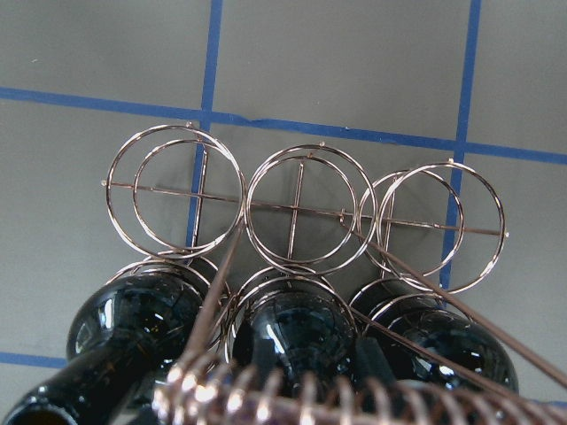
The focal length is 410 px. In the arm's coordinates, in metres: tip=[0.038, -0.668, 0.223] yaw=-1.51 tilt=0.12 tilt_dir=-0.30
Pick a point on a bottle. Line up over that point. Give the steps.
Bottle: pixel (416, 318)
Spot straight below the gripper: (289, 280)
Gap right in the image: about 0.077 m
Gap up in the image: about -0.009 m
Image right, in the arm's axes = (cos(yaw), sin(yaw)) = (cos(-1.51), sin(-1.51)) = (0.061, -0.998)
Image up, in the arm's axes = (-sin(yaw), cos(yaw)) = (0.998, 0.061)
Move = gap right * image right + gap up * image up = 0.077 * (0.061, -0.998) + (-0.009) * (0.998, 0.061) = (-0.004, -0.077) m
Target = tip + move = (0.038, -0.668) + (-0.004, -0.077) = (0.034, -0.745) m
Distance to move = sqrt((-0.004)^2 + (-0.077)^2) = 0.077 m
Lined up to begin with (within 0.02 m)? 0.077 >= 0.02, so no
